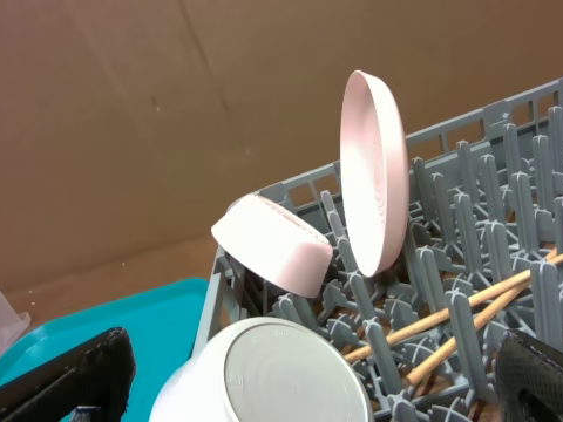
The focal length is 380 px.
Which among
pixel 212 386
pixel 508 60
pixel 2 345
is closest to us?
pixel 212 386

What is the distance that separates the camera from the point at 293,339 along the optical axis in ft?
0.71

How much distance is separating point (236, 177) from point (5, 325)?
0.40 metres

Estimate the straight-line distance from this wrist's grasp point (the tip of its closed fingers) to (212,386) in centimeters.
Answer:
10.0

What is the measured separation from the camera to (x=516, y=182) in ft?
0.98

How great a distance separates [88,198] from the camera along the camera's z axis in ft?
2.24

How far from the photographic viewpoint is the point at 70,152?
0.65 metres

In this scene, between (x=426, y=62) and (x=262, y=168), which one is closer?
(x=426, y=62)

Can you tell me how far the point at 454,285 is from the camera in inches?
11.91

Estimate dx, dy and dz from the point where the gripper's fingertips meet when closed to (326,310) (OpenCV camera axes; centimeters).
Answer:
(3.6, 6.1, 26.9)

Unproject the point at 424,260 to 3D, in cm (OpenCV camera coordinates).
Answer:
(9.9, 3.4, 25.5)

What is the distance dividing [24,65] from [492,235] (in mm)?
663

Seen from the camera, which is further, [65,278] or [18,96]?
[65,278]

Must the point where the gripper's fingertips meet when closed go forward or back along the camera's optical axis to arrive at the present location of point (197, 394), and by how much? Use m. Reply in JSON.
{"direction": "forward", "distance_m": 0.082}

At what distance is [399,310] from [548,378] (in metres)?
0.24

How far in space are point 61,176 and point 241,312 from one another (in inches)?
19.68

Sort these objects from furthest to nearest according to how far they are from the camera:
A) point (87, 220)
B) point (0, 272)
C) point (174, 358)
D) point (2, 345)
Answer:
point (0, 272) > point (87, 220) > point (2, 345) > point (174, 358)

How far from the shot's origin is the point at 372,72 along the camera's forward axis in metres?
0.53

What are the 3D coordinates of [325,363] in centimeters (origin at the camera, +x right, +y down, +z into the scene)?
(2.5, 8.7, 21.5)

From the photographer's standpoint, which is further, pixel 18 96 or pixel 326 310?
pixel 18 96

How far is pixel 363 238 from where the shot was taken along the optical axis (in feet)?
1.21

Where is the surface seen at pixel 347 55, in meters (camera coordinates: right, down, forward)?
(0.093, -0.217, 0.522)

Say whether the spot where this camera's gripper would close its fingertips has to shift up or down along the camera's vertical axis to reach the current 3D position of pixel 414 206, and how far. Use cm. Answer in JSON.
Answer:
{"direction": "up", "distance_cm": 3.9}

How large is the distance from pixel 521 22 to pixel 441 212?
0.32m

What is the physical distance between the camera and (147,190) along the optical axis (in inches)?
26.04

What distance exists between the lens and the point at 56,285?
73.9 centimetres

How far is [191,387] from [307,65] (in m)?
0.46
